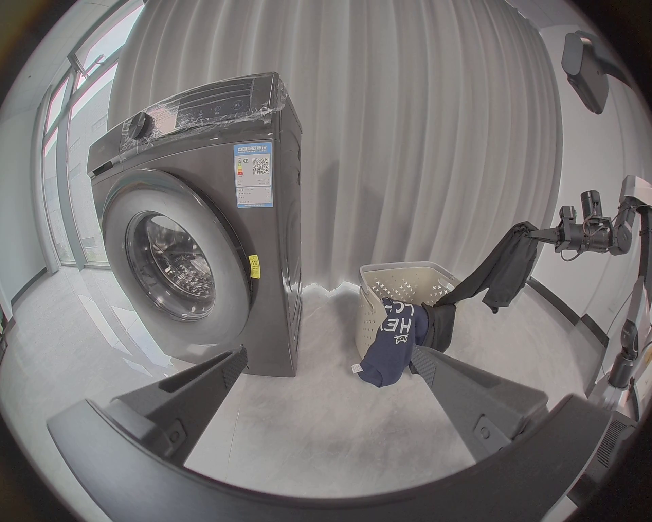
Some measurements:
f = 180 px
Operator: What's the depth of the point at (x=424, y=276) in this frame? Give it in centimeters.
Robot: roughly 71.8 centimeters
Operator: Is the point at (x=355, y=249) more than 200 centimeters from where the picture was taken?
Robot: no
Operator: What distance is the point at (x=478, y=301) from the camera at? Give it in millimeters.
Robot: roughly 980 millimeters
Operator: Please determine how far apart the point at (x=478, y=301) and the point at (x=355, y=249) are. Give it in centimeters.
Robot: roughly 96.1 centimeters
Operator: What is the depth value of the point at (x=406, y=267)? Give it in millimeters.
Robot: roughly 687 millimeters
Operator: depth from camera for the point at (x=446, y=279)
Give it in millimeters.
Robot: roughly 630 millimeters
